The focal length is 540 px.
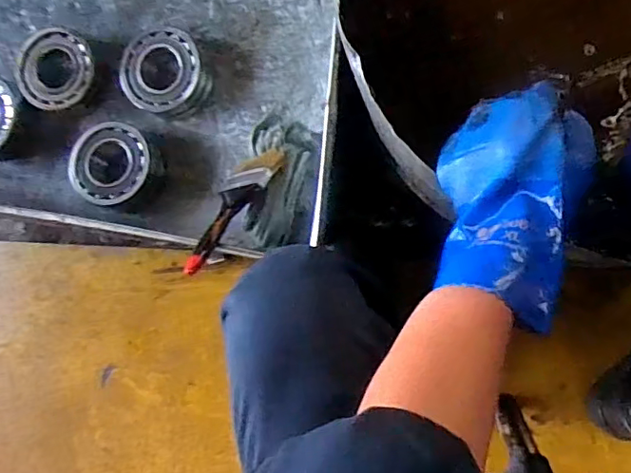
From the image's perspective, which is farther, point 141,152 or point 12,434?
point 12,434

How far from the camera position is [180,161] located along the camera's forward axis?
2.559 ft

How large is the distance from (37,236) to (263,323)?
72.2 centimetres

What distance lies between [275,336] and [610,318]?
0.586 m

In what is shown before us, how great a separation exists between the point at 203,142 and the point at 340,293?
17.51 inches

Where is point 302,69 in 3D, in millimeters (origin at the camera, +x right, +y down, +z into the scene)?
(-17, -220, 712)

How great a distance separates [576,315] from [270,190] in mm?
460

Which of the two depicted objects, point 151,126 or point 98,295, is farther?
point 98,295

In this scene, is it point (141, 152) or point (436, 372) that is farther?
point (141, 152)

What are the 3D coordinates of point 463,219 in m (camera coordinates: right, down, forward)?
(0.110, -0.012, 0.399)

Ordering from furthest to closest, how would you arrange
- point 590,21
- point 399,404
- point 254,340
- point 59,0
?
point 59,0
point 590,21
point 254,340
point 399,404

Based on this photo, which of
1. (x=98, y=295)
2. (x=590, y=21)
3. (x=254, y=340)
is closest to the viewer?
(x=254, y=340)

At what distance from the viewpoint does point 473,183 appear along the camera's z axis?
0.408 metres

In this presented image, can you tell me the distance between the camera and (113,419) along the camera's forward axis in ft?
2.857

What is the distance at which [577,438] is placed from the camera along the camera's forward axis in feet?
2.480

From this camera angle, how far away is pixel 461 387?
28.5cm

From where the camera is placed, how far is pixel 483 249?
14.33 inches

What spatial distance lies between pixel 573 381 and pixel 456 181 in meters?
0.479

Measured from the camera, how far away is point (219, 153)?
2.422ft

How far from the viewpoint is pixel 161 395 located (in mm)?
862

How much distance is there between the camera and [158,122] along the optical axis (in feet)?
2.488

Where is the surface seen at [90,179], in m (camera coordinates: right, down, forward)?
(-0.297, -0.076, 0.716)

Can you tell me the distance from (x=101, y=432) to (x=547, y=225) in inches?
30.58
